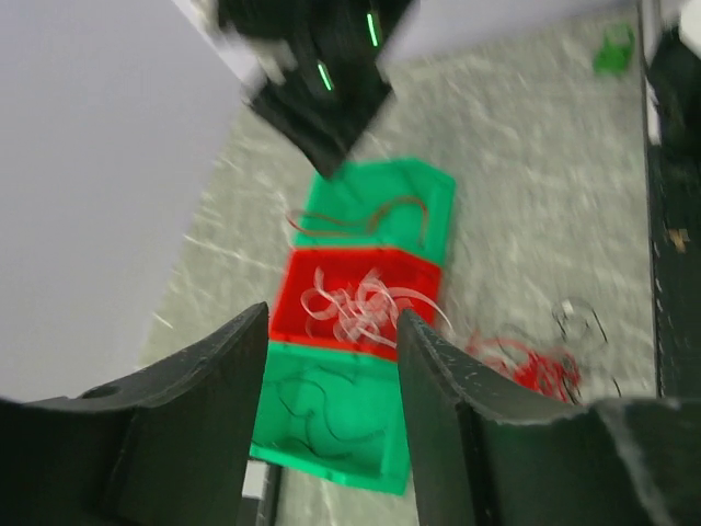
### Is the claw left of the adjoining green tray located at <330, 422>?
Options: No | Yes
No

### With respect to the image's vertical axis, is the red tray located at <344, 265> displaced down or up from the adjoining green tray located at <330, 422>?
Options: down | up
up

